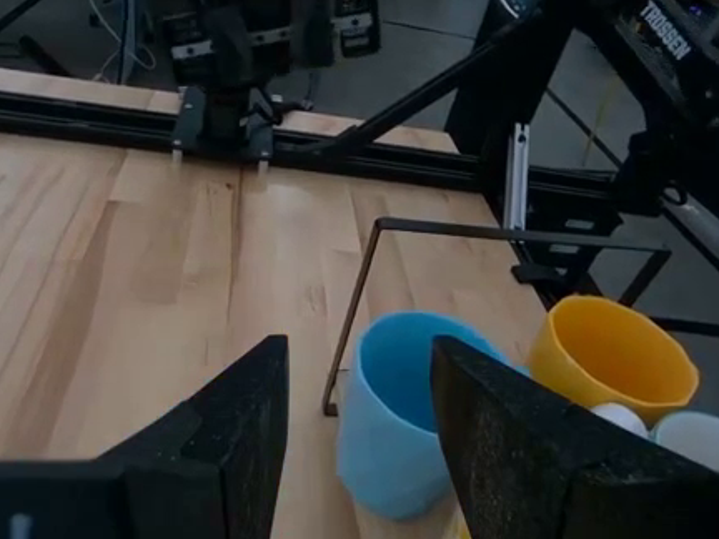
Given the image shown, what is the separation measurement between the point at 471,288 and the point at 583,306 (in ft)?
0.762

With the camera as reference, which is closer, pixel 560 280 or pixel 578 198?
pixel 560 280

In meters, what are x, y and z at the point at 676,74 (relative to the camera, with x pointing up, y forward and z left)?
(0.235, 0.672, -0.380)

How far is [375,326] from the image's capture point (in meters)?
0.308

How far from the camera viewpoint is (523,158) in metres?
0.716

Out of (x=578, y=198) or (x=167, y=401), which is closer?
(x=167, y=401)

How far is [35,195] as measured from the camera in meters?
0.547

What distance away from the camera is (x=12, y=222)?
506 mm

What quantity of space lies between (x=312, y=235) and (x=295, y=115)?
0.964ft

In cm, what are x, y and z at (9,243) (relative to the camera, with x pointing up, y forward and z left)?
(2.4, 48.4, 33.1)

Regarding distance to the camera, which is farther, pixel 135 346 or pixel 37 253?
pixel 37 253

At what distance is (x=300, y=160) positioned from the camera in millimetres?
714

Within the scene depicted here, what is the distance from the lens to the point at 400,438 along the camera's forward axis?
28.1 centimetres

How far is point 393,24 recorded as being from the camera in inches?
168.54

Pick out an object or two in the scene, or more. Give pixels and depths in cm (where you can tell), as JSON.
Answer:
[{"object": "orange-yellow mug", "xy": [611, 358], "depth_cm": 37.4}, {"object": "blue mug", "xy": [403, 415]}]

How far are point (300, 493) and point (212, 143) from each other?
451 mm

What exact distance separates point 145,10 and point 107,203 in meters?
3.152

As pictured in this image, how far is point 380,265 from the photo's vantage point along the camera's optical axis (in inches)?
23.34
